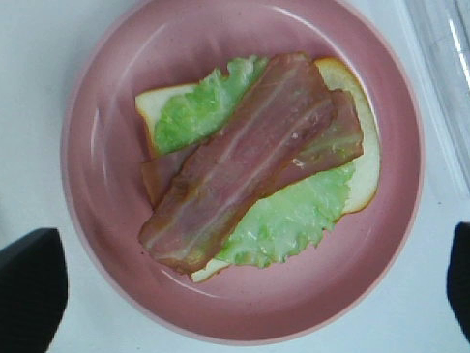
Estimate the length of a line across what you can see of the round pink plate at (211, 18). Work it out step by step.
True size ≈ 20.7 cm
Edge pixels: (62, 157), (421, 157)
Size in pixels = 421 − 62 = 359 px
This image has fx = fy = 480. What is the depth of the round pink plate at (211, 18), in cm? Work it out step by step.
Distance from the camera = focal length × true size / size in pixels = 480 × 20.7 / 359 = 27.7 cm
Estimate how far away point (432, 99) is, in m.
0.330
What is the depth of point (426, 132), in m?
0.330
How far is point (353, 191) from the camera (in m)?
0.286
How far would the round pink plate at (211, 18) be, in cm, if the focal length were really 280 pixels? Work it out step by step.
Distance from the camera = focal length × true size / size in pixels = 280 × 20.7 / 359 = 16.1 cm
